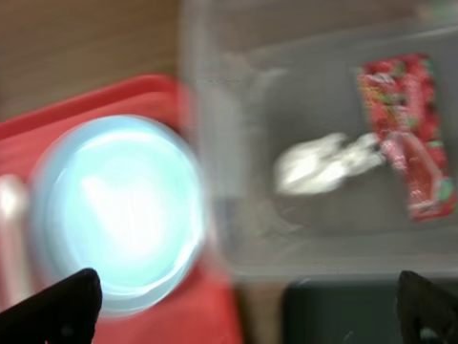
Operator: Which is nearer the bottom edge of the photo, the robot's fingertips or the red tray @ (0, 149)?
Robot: The robot's fingertips.
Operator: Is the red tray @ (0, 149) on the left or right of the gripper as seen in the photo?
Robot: Left.
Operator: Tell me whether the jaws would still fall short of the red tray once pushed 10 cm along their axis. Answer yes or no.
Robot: Yes.
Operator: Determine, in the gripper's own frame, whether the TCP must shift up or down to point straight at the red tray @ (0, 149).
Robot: Down.
